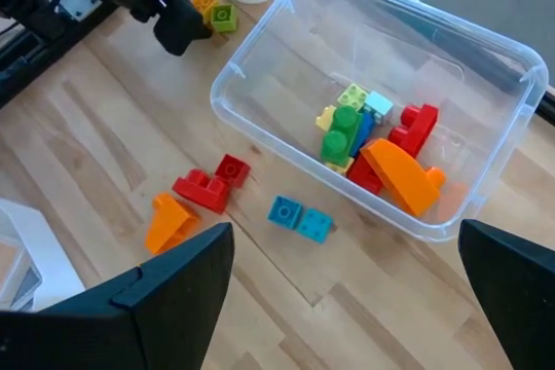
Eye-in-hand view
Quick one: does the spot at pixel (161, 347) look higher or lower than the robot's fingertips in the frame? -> In the frame, the spot at pixel (161, 347) appears lower than the robot's fingertips.
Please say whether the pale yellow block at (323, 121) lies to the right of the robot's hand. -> no
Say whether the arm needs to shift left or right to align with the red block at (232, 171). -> The side of the gripper that the red block at (232, 171) is on is the left.
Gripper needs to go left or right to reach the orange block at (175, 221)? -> The orange block at (175, 221) lies to the gripper's left.
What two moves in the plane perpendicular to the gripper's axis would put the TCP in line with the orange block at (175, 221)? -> The sideways and vertical offset from the gripper's axis to the orange block at (175, 221) is 19.1 cm to the left and 12.8 cm down.
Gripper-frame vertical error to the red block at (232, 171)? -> The gripper's vertical error to the red block at (232, 171), expressed in its own frame, is 7.8 cm down.
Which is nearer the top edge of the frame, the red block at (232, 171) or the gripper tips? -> The red block at (232, 171) is closer to the top edge than the gripper tips.
